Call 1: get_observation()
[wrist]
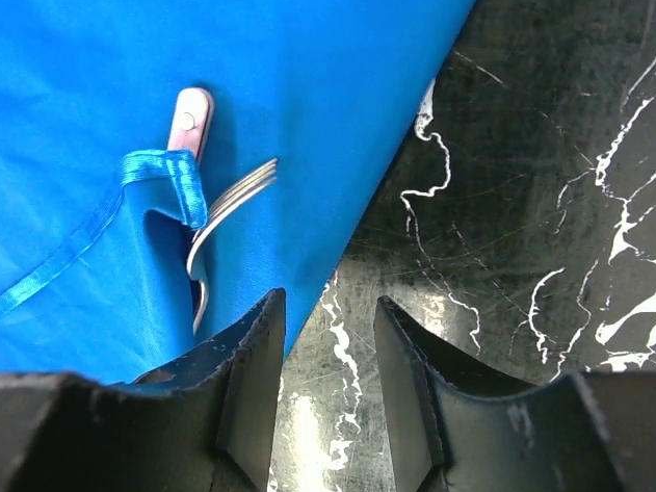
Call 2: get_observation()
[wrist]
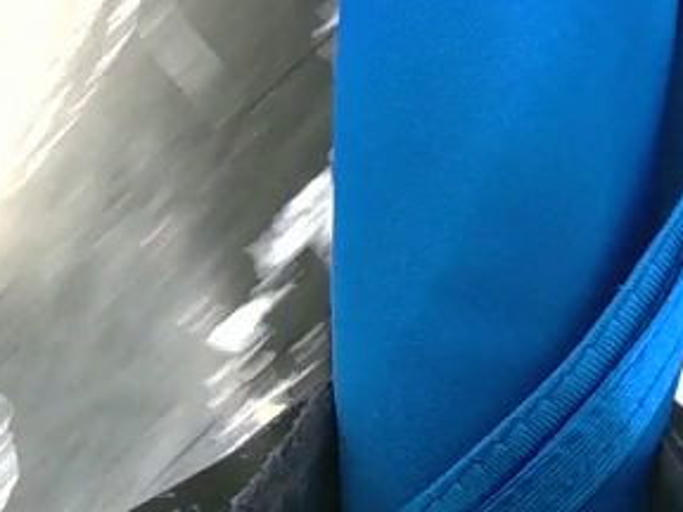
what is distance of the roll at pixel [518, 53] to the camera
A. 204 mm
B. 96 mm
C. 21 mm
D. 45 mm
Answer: B
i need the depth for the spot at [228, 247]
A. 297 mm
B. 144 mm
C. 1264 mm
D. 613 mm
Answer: B
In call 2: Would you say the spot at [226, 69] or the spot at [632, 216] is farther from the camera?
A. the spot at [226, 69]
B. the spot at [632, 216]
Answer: A
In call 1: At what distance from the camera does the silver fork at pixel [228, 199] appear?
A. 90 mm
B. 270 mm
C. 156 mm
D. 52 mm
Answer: C
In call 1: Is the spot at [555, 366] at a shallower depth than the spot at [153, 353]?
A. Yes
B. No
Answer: A
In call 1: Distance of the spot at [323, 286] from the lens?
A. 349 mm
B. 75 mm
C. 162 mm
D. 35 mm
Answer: C
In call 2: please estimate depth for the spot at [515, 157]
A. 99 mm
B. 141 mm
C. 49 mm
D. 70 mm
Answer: A
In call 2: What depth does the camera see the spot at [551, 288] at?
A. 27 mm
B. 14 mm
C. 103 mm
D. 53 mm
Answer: C
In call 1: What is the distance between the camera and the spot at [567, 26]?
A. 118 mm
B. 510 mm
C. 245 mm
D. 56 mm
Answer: A
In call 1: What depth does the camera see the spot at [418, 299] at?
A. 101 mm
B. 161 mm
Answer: B
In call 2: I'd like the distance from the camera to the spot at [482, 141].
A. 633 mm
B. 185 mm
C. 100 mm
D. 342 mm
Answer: C
